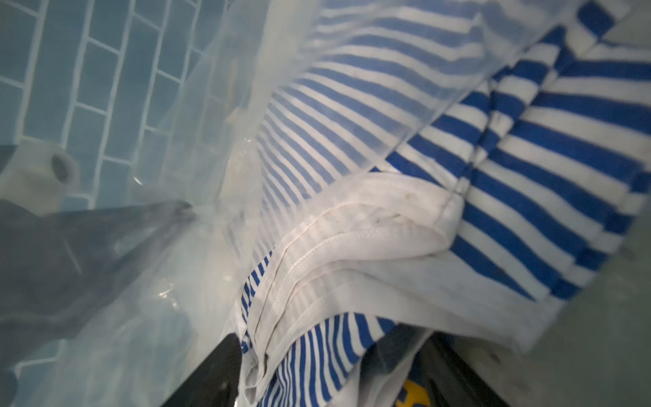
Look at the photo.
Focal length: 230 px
- Can you tell how far the spot at pixel 89,159 is from the camera?
[1] 1337 millimeters
[2] 691 millimeters
[3] 357 millimeters
- 3
- What is the Euclidean distance between the spot at pixel 322,120 and the spot at pixel 89,159?
[1] 196 millimeters
[2] 422 millimeters
[3] 287 millimeters
- 2
- How far is the spot at pixel 141,49 to the spot at pixel 169,69?
[1] 67 millimeters
[2] 41 millimeters
- 2
- Depth ordering question: the spot at pixel 141,49 in front of the spot at pixel 322,120 relative to the camera?
[1] No
[2] Yes
- 1
